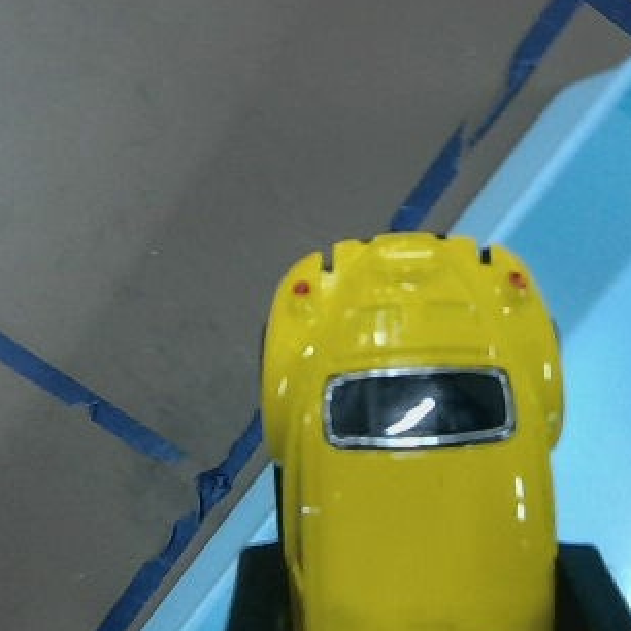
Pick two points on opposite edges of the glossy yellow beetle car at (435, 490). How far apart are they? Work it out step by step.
Real size ≈ 4.0 cm
Opposite edges: (282, 493), (552, 489)
Apparent size = √((552 − 282)² + (493 − 489)²) = 270 px
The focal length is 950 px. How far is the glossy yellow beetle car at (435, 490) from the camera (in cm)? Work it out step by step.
Distance = focal length × real size ÷ apparent size = 950 × 4.0 ÷ 270 = 14.1 cm
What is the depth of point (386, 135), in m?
0.356
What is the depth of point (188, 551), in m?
0.389
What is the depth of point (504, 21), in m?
0.348
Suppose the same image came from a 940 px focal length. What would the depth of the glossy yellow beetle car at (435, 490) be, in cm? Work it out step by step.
Distance = focal length × real size ÷ apparent size = 940 × 4.0 ÷ 270 = 13.9 cm
